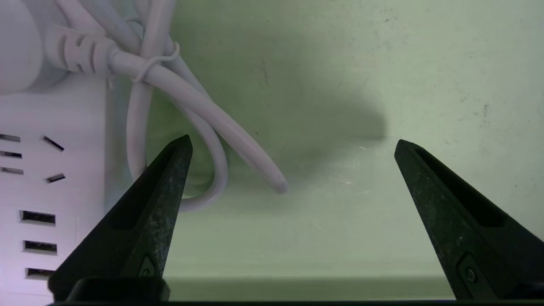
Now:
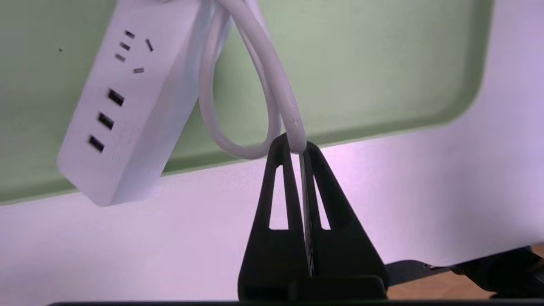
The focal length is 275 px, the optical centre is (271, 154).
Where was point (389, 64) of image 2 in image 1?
hidden
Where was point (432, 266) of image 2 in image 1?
out of view
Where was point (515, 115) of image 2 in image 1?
out of view
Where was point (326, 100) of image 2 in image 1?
[414, 243]
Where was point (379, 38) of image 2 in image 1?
[504, 186]
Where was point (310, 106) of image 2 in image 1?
[393, 247]
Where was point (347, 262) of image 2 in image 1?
on the gripper
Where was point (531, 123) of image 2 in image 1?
out of view
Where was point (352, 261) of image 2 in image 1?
on the gripper
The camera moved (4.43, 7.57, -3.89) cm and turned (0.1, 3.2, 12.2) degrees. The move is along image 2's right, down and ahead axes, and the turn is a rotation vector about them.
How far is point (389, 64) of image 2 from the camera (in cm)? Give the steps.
Match in image 1: hidden, so can't triangulate
Estimated depth ≈ 20.7 cm
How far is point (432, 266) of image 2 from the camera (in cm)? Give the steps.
Match in image 1: out of view, so can't triangulate
Estimated depth ≈ 30.0 cm
